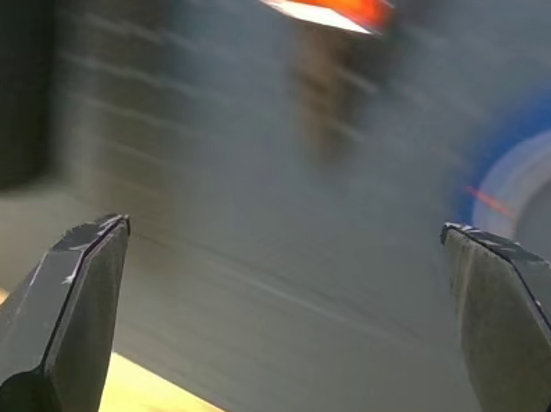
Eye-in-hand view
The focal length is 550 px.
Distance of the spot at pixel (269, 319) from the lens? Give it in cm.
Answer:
about 33.7 cm
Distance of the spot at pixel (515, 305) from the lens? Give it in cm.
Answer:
about 9.4 cm
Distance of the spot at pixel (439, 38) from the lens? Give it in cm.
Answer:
about 22.5 cm
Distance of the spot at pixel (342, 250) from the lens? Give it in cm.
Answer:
about 29.0 cm
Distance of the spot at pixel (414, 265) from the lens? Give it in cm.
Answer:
about 27.2 cm
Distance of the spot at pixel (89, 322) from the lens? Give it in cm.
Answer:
about 9.8 cm
